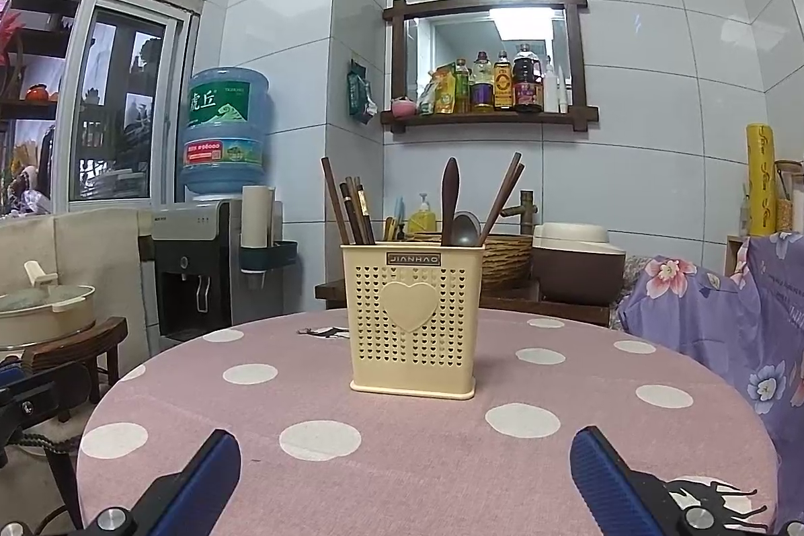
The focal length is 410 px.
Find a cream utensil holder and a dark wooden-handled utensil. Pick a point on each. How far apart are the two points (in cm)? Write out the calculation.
Cream utensil holder: pixel (413, 294), depth ≈ 40.0 cm
Dark wooden-handled utensil: pixel (450, 202), depth ≈ 37.4 cm
Offset across the image ≈ 9.1 cm
Depth offset = 40.0 − 37.4 = 2.6 cm
Distance = √(offset across the image² + depth offset²) = √(9.1² + 2.6²) = 9.5 cm
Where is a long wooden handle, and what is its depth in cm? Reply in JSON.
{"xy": [513, 172], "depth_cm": 41.2}
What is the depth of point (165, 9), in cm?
93.2
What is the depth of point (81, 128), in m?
0.863
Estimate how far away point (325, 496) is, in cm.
25.7
